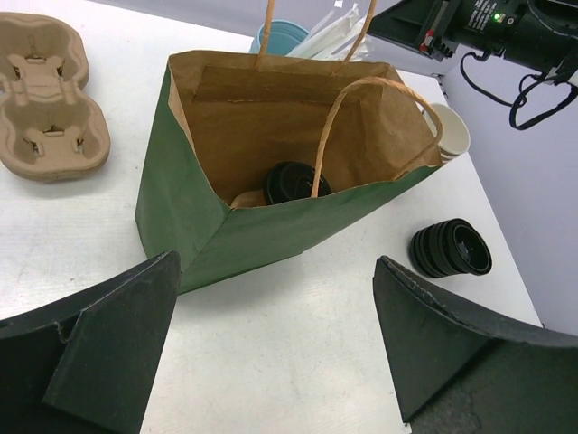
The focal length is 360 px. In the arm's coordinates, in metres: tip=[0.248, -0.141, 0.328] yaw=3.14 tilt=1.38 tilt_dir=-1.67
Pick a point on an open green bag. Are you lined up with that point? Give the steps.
Open green bag: pixel (271, 226)
Going straight down, the gripper lands at: (163, 346)
Gap right in the image ≈ 0.037 m
Gap up in the image ≈ 0.066 m
Image right, in the arm's axes = (cos(yaw), sin(yaw)) = (cos(3.14), sin(3.14)) = (-1.000, 0.002)
Image up, in the arm's axes = (-sin(yaw), cos(yaw)) = (-0.002, -1.000)
Move = gap right × image right + gap up × image up = 0.037 × (-1.000, 0.002) + 0.066 × (-0.002, -1.000) = (-0.037, -0.066) m
New position = tip + move = (0.248, -0.141) + (-0.037, -0.066) = (0.211, -0.207) m
Distance to move = √((-0.037)² + (-0.066)²) = 0.076 m
Lined up (within 0.02 m)? 0.076 ≥ 0.02, so no
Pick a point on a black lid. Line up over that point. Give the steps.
Black lid: pixel (296, 183)
Going straight down, the gripper lands at: (163, 346)
Gap right in the image ≈ 0.100 m
Gap up in the image ≈ 0.170 m
Image right, in the arm's axes = (cos(yaw), sin(yaw)) = (cos(3.14), sin(3.14)) = (-1.000, 0.002)
Image up, in the arm's axes = (-sin(yaw), cos(yaw)) = (-0.002, -1.000)
Move = gap right × image right + gap up × image up = 0.100 × (-1.000, 0.002) + 0.170 × (-0.002, -1.000) = (-0.100, -0.170) m
New position = tip + move = (0.248, -0.141) + (-0.100, -0.170) = (0.148, -0.311) m
Distance to move = √((-0.100)² + (-0.170)²) = 0.197 m
Lined up before the move (within 0.02 m)? 0.197 ≥ 0.02, so no
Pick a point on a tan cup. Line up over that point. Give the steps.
Tan cup: pixel (246, 199)
Going straight down, the gripper lands at: (163, 346)
Gap right in the image ≈ 0.075 m
Gap up in the image ≈ 0.196 m
Image right, in the arm's axes = (cos(yaw), sin(yaw)) = (cos(3.14), sin(3.14)) = (-1.000, 0.002)
Image up, in the arm's axes = (-sin(yaw), cos(yaw)) = (-0.002, -1.000)
Move = gap right × image right + gap up × image up = 0.075 × (-1.000, 0.002) + 0.196 × (-0.002, -1.000) = (-0.075, -0.196) m
New position = tip + move = (0.248, -0.141) + (-0.075, -0.196) = (0.173, -0.337) m
Distance to move = √((-0.075)² + (-0.196)²) = 0.210 m
Lined up before the move (within 0.02 m)? 0.210 ≥ 0.02, so no
